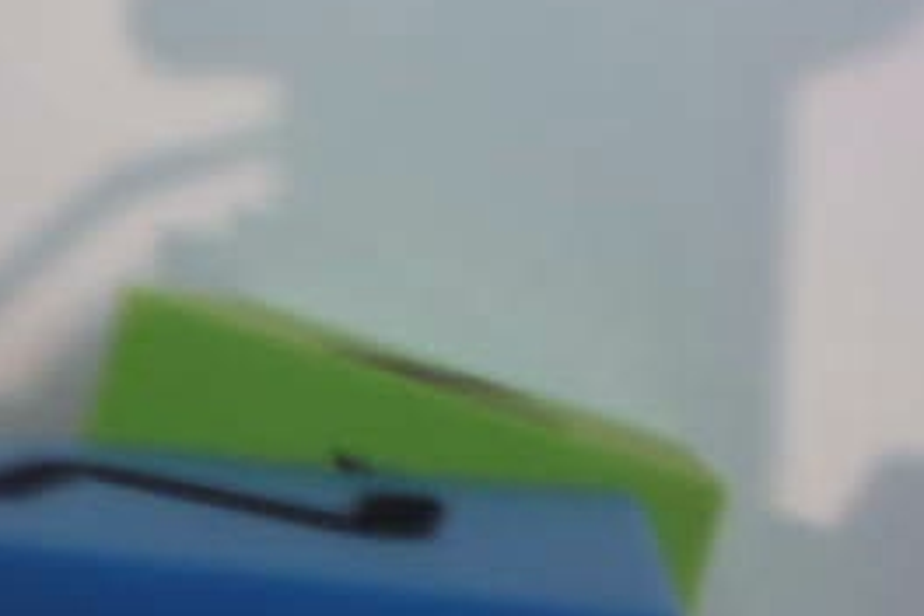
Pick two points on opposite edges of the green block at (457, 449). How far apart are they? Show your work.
Real span ~ 5.2 cm
Edges: (106, 354), (714, 520)
Apparent span = sqrt((714 - 106)**2 + (520 - 354)**2) = 630 px
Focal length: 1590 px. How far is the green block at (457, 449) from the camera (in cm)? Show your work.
Depth = focal length * real span / apparent span = 1590 * 5.2 / 630 = 13.1 cm
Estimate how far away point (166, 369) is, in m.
0.135
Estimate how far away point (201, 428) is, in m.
0.134
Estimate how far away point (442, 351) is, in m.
0.176
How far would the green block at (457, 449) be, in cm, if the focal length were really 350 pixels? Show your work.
Depth = focal length * real span / apparent span = 350 * 5.2 / 630 = 2.9 cm
